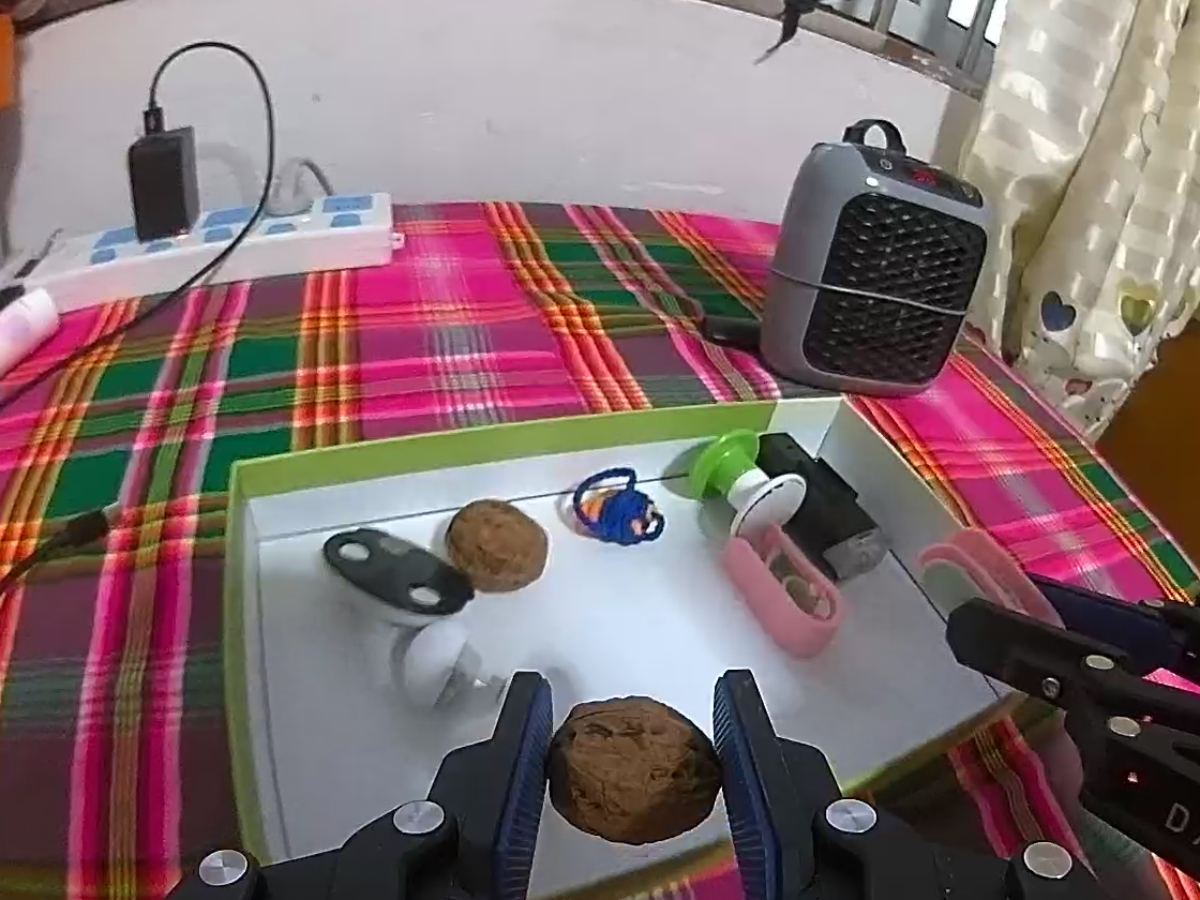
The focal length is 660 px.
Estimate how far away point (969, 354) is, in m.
0.449
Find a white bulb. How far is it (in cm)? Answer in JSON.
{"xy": [436, 665], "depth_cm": 16.2}
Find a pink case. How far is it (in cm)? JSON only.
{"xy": [784, 594], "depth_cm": 20.8}
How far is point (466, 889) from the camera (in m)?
0.069
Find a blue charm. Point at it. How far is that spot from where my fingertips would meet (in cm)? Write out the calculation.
Where the fingertips would meet: at (629, 694), depth ≈ 13.1 cm
Blue charm: at (616, 509), depth ≈ 22.2 cm
Ahead = object depth − fingertip depth = 22.2 − 13.1 = 9.1 cm
Right of the fingertips ≈ -0.4 cm
Down from the fingertips ≈ -3.9 cm
Distance = √(ahead² + right² + down²) = √(9.1² + (-0.4)² + (-3.9)²) = 9.9 cm
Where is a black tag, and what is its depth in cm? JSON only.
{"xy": [395, 573], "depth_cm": 17.9}
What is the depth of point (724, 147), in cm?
54.2
